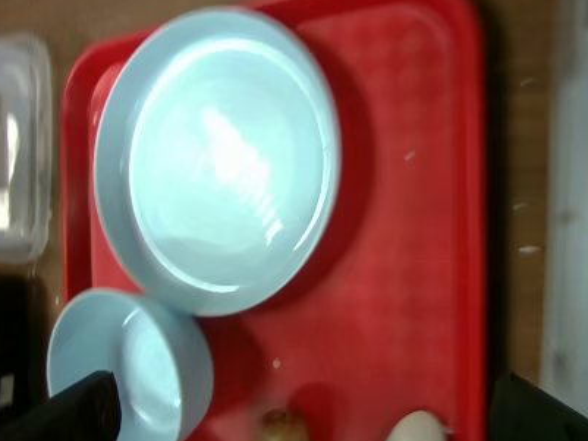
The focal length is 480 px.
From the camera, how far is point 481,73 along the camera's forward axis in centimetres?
22.1

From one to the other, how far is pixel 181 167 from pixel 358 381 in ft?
0.577

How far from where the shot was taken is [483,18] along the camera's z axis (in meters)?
0.231

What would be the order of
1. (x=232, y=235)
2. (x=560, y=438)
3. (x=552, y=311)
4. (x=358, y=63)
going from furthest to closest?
(x=232, y=235)
(x=358, y=63)
(x=552, y=311)
(x=560, y=438)

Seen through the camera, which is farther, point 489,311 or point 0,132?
point 0,132

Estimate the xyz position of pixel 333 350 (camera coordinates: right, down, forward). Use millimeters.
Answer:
(23, 75, 271)

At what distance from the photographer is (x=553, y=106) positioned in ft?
0.709

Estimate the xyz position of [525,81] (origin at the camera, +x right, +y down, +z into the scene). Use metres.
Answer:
(0.110, -0.066, 0.222)

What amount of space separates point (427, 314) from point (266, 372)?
4.26 inches

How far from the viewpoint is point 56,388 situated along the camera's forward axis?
1.058ft

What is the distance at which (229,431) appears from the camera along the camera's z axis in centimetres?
30.7

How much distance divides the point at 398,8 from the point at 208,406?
0.879ft

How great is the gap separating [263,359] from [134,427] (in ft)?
0.396

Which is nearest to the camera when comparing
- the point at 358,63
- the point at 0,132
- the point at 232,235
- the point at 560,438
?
the point at 560,438

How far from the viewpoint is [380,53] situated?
25.5cm

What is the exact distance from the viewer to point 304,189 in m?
0.275

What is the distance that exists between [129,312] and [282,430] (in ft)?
0.470

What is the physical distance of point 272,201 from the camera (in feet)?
0.938

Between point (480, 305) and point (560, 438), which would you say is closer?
point (560, 438)

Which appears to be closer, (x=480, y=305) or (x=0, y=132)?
(x=480, y=305)

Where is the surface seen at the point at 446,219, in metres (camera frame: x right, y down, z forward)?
(0.078, -0.001, 0.240)

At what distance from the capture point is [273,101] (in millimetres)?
283

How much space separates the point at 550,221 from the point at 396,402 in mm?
122
